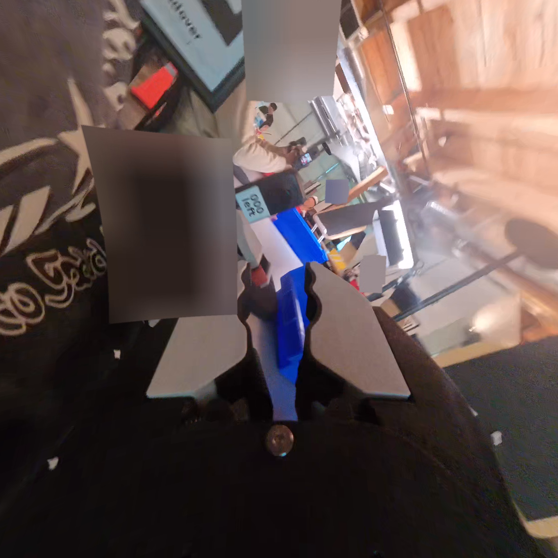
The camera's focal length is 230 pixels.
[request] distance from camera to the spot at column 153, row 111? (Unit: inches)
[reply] 57.4 inches.
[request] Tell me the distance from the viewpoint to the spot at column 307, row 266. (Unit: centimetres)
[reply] 12.0 centimetres.
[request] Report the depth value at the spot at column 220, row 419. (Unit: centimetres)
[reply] 5.6 centimetres.
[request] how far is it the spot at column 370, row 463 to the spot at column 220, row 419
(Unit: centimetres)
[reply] 3.4 centimetres.
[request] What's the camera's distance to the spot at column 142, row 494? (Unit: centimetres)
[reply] 4.2 centimetres.
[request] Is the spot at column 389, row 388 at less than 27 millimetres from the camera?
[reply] Nope.
